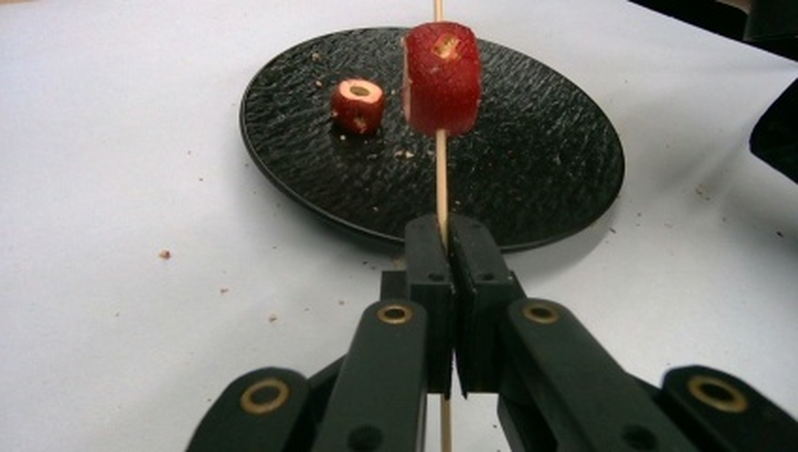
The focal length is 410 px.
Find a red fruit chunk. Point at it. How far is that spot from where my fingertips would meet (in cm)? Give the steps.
Where the fingertips would meet: pixel (434, 253), depth ≈ 11.4 cm
Red fruit chunk: pixel (441, 87), depth ≈ 8.6 cm
Forward = object depth - fingertip depth = 8.6 - 11.4 = -2.8 cm
Right of the fingertips ≈ -0.1 cm
Down from the fingertips ≈ -3.7 cm
Total distance = √(forward² + right² + down²) = √((-2.8)² + (-0.1)² + (-3.7)²) = 4.6 cm
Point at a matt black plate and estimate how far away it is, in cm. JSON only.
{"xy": [535, 162], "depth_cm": 22.2}
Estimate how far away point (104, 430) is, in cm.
12.6
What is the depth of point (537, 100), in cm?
26.1
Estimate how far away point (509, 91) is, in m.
0.269
